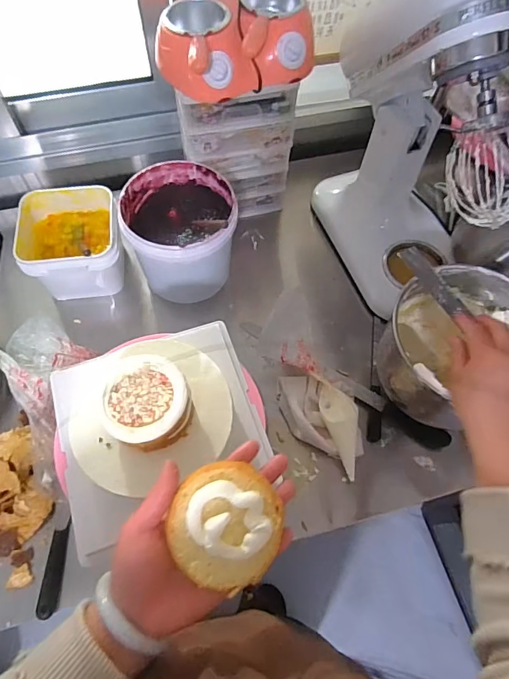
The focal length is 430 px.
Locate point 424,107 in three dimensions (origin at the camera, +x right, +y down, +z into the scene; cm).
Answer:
(28.0, -38.2, 69.4)

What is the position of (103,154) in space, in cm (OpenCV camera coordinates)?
(-34.7, -42.5, 96.6)

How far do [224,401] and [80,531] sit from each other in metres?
0.246

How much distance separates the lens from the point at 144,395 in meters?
0.480

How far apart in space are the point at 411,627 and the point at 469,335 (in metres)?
1.098

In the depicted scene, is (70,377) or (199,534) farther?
(70,377)

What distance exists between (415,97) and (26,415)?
82.1cm

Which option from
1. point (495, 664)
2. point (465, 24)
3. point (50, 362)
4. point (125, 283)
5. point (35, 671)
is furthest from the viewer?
point (125, 283)

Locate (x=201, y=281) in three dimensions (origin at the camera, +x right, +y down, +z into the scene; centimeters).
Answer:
(-10.1, -10.9, 80.1)

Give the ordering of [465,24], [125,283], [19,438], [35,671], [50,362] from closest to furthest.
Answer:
1. [35,671]
2. [465,24]
3. [19,438]
4. [50,362]
5. [125,283]

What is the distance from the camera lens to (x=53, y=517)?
26.09 inches

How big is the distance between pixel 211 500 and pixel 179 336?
12.90 inches

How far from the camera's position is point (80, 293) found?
812 millimetres

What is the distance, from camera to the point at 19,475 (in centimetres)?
65.4

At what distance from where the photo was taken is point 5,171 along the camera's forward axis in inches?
34.58

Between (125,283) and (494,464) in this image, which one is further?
(125,283)

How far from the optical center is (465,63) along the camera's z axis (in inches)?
21.79

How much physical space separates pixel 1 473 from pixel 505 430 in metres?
0.695

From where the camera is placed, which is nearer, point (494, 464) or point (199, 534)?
point (199, 534)

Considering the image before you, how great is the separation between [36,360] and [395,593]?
45.20 inches

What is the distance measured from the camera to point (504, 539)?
0.396 m

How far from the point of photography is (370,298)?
0.828 metres

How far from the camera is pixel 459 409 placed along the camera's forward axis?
18.10 inches
